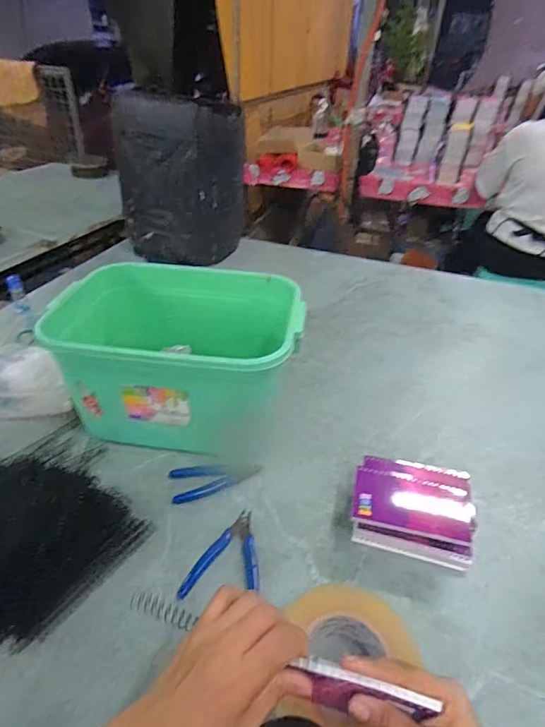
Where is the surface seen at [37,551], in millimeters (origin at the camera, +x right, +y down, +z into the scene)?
(-258, 207, 465)

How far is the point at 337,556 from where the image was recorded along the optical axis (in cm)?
50.3

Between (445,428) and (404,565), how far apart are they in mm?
260

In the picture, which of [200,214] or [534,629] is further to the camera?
[200,214]

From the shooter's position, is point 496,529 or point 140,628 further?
point 496,529

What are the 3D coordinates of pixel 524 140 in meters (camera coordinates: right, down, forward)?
(0.936, -0.828, 1.574)

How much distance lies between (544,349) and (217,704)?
0.922 metres

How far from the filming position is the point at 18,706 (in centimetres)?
39.3

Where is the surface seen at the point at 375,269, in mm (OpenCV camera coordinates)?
(276, -252, 1138)

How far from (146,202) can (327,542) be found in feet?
3.041

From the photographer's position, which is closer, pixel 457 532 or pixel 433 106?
pixel 457 532

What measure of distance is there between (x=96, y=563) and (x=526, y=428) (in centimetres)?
66.0

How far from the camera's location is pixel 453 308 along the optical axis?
99.8 cm

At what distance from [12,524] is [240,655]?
13.17 inches

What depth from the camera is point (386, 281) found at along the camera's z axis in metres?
1.069

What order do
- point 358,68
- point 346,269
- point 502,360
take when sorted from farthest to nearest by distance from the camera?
point 358,68 > point 346,269 > point 502,360

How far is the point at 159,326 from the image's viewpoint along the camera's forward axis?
74.8 centimetres

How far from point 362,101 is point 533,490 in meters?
1.838

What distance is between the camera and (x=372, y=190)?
2073 mm

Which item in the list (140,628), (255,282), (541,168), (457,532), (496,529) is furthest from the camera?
(541,168)

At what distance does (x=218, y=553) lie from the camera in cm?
49.7

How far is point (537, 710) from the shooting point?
39.0 cm

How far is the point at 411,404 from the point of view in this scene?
0.727 meters
